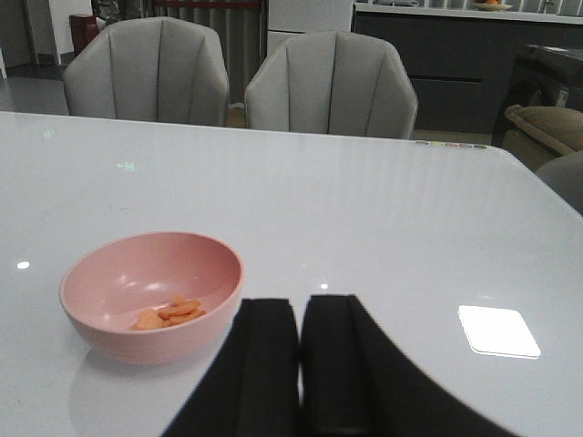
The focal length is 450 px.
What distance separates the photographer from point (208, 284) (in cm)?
39.0

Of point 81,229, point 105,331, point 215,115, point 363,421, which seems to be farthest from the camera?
point 215,115

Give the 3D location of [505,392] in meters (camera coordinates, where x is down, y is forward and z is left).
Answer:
(0.136, 0.333, -0.159)

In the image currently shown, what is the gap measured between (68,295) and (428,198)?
48.5 centimetres

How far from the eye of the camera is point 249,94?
1.236 meters

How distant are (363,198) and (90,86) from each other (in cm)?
102.2

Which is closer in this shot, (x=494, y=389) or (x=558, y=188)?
(x=494, y=389)

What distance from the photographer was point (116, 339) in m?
0.286

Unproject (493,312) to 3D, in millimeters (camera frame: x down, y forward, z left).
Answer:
(97, 417, -188)

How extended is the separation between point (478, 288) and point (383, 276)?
9.3cm

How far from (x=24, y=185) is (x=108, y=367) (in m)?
0.393

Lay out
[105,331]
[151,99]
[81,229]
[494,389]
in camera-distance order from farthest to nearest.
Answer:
[151,99] → [81,229] → [494,389] → [105,331]

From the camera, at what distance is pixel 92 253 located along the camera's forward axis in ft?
1.176

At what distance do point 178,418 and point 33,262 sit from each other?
44.8 cm

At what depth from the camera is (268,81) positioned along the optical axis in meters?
1.256

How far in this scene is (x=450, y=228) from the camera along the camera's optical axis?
56.5 centimetres

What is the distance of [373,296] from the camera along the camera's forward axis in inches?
16.87

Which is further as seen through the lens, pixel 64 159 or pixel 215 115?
pixel 215 115

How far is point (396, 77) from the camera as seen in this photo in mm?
1215

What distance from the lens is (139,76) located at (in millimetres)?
1369

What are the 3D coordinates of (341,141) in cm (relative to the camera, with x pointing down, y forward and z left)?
(-12.7, 86.2, -10.0)

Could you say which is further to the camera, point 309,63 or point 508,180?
point 309,63

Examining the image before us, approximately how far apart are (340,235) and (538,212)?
29.6 centimetres
